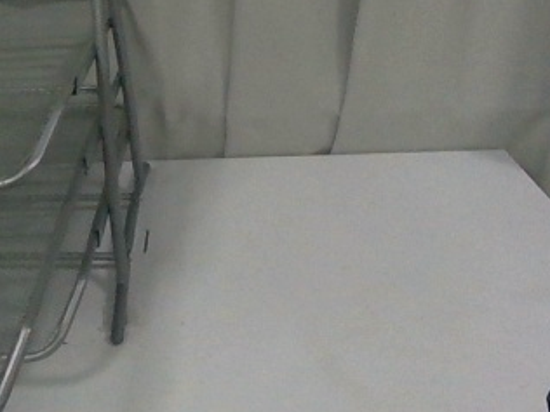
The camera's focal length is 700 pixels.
* **distance from camera to the rack at column 108, row 136 (millimeters):** 488
* **the spot at pixel column 512, row 19 range from camera (millimeters):** 681
* **the spot at pixel column 194, row 252/the spot at pixel column 321, row 398 closer to camera:** spot at pixel column 321, row 398
* **lens-to-spot at pixel column 390, row 185 distance (millimeters):** 701
* **the spot at pixel column 167, row 32 distance from lens (millimeters):** 652
* **farther one between the spot at pixel column 310, row 127 and the spot at pixel column 531, row 350:** spot at pixel column 310, row 127
* **the spot at pixel column 390, row 185 → the rack at column 108, row 136 length (millimeters):** 316
* **direct distance the spot at pixel column 531, row 350–the spot at pixel column 512, row 19 (millimeters):** 330
